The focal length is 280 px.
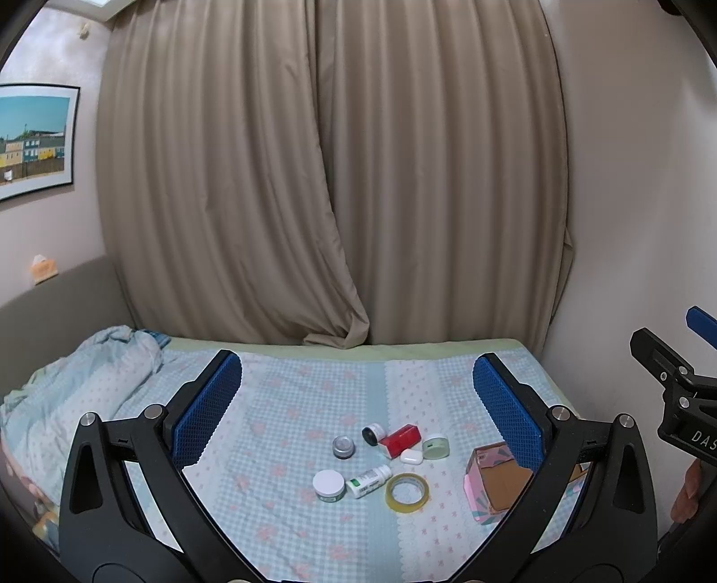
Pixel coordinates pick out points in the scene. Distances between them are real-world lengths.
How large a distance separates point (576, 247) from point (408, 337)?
0.809 meters

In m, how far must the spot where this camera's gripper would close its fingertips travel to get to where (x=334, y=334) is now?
1.000

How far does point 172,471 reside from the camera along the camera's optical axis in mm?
44

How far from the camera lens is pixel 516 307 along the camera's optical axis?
1035 millimetres

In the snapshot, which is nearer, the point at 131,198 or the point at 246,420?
the point at 246,420

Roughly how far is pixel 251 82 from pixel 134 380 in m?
1.210

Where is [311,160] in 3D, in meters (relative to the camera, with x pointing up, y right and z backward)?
(0.372, -0.147, -0.801)

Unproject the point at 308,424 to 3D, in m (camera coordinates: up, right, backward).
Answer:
(-0.436, -0.150, -0.739)

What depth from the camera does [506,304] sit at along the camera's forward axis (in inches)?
41.77

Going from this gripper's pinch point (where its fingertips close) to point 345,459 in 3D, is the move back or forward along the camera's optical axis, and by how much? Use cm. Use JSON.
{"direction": "forward", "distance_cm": 48.8}

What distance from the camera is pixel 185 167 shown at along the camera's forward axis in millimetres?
864

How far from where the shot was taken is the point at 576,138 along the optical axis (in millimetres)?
730

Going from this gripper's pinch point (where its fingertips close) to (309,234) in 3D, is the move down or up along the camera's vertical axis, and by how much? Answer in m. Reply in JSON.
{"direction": "up", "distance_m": 0.190}

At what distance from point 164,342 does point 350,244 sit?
40.17 inches

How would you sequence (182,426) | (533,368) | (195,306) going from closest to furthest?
(182,426) < (533,368) < (195,306)

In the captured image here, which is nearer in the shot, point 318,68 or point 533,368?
point 318,68

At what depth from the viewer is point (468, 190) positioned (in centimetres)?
89.5

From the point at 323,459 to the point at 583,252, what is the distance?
1.140 m

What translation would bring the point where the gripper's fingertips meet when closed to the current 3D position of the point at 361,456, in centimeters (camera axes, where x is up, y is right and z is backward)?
(-43.8, 1.0, -50.1)

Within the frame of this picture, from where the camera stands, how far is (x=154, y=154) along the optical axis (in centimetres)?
85.1

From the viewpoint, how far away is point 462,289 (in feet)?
3.423

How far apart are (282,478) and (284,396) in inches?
12.76

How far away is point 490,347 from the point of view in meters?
1.054

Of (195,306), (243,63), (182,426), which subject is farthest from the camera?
(195,306)

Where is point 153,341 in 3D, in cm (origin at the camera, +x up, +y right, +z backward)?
(-28.3, -93.6, -98.7)

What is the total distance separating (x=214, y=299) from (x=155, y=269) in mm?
345
